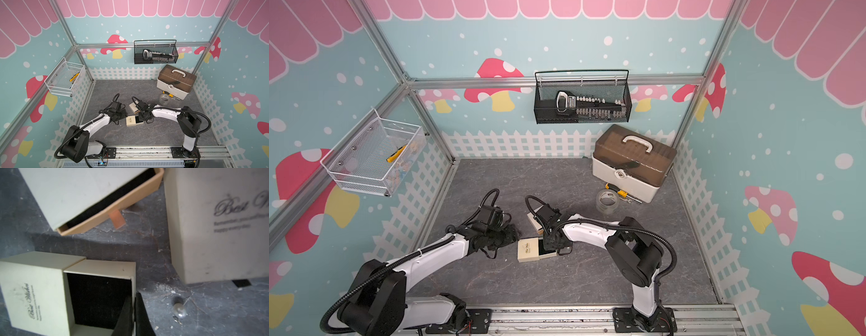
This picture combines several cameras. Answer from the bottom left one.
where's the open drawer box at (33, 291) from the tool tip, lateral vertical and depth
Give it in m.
0.096 meters to the left, 0.013 meters up and 0.001 meters forward.
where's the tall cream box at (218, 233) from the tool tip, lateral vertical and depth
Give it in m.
0.052 meters to the right, 0.070 meters up and 0.007 meters back.
